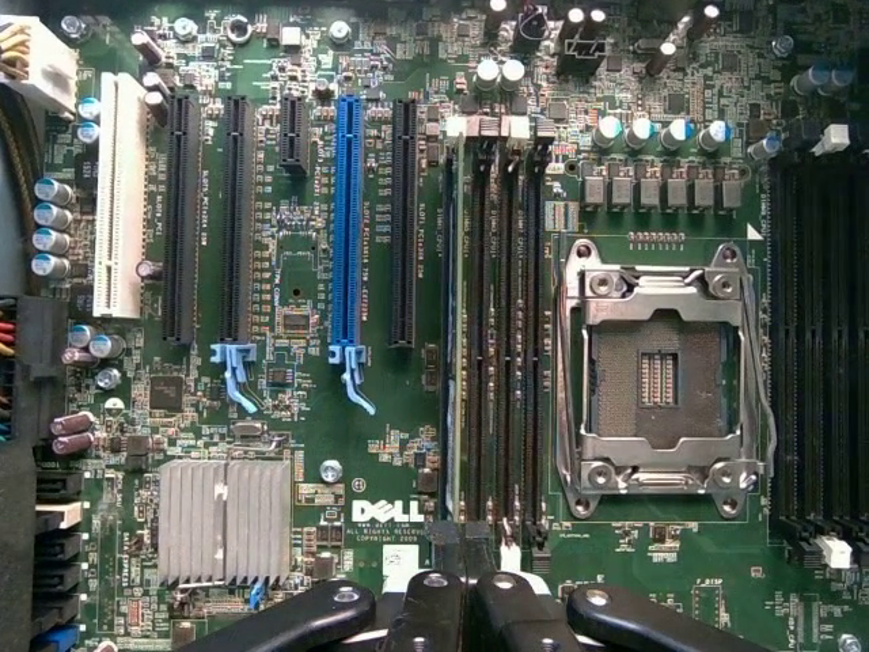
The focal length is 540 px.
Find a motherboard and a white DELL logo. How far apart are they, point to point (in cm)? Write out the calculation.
Motherboard: pixel (414, 275), depth ~ 20.2 cm
White DELL logo: pixel (382, 510), depth ~ 19.9 cm
Offset in the image plane ~ 8.9 cm
Depth offset = 20.2 - 19.9 = 0.3 cm
Straight-line distance = sqrt(offset in the image plane**2 + depth offset**2) = sqrt(8.9**2 + 0.3**2) = 8.9 cm
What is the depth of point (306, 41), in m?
0.205
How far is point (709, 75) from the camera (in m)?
0.207
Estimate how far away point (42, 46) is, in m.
0.183
